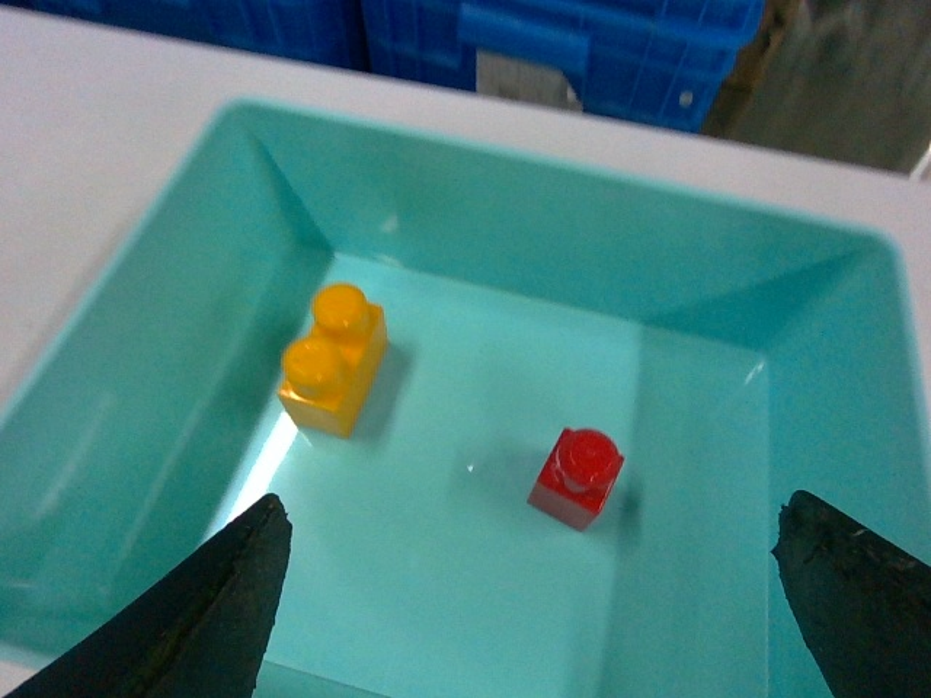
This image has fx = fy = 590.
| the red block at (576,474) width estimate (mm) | 31 |
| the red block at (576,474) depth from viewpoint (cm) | 24 |
